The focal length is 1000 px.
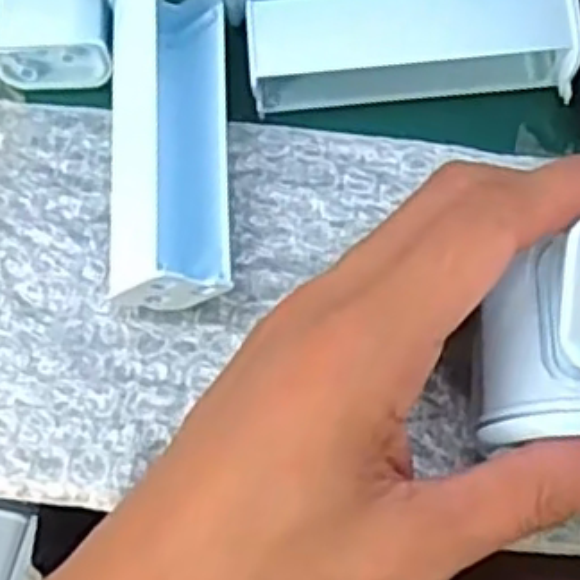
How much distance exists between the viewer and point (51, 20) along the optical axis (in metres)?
0.310

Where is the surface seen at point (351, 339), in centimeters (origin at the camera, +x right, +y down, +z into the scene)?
(1.4, 1.1, 22.4)

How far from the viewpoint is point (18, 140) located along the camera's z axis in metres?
0.321

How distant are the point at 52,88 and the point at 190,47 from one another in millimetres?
49

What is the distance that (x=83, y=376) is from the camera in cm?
29.8

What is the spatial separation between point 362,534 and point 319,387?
0.035 metres

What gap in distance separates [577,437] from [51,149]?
0.185 m

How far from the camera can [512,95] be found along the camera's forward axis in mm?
315

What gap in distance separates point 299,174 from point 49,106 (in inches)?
3.37

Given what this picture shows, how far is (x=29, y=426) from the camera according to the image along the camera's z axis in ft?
0.965

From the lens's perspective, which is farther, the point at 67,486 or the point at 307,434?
the point at 67,486

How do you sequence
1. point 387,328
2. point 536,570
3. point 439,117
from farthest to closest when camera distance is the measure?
1. point 536,570
2. point 439,117
3. point 387,328

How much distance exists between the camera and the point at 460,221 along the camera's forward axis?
0.228m

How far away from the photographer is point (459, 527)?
23.0cm

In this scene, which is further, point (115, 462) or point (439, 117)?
point (439, 117)

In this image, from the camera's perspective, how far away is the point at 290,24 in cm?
30.7

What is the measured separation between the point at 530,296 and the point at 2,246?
16.2 cm

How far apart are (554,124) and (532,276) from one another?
84mm

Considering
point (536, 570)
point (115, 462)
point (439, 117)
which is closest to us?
point (115, 462)

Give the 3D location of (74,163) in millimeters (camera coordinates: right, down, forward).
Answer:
(-68, -40, 319)

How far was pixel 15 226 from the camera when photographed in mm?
313

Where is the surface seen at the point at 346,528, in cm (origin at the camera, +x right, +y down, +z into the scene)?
(1.3, 5.3, 22.8)
